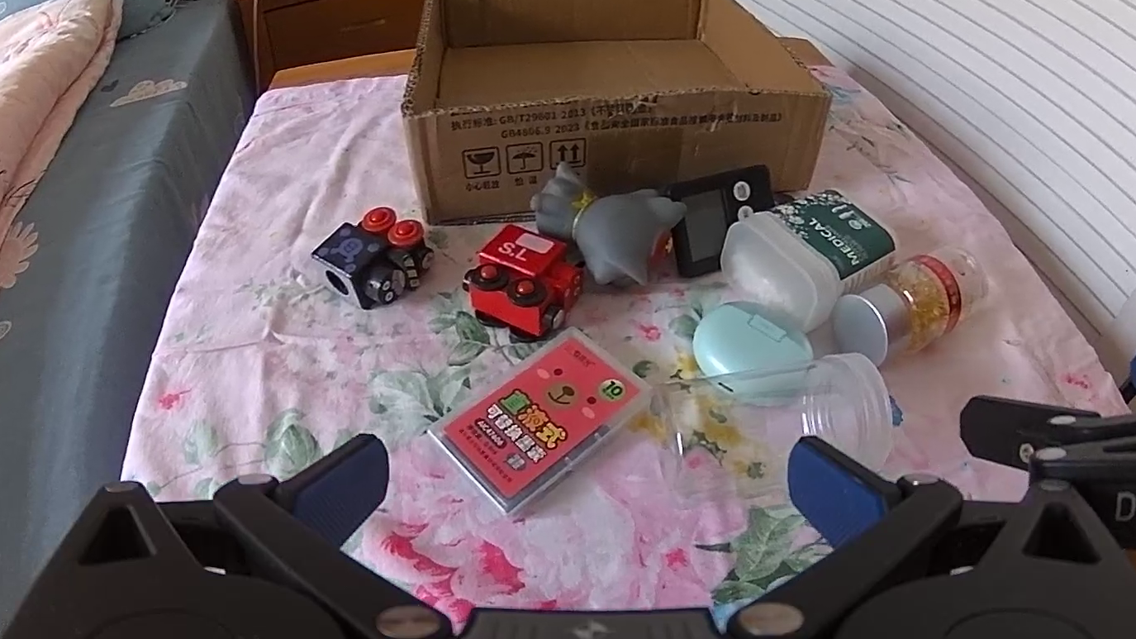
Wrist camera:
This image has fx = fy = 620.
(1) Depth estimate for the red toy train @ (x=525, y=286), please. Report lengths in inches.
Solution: 11.2 in
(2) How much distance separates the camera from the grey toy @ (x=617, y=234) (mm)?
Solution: 305 mm
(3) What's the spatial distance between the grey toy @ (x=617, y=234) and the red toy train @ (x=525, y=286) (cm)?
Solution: 5.5 cm
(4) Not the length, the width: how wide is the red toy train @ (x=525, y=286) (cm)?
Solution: 5.4 cm
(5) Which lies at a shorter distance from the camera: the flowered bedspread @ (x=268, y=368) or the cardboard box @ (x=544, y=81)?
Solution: The flowered bedspread
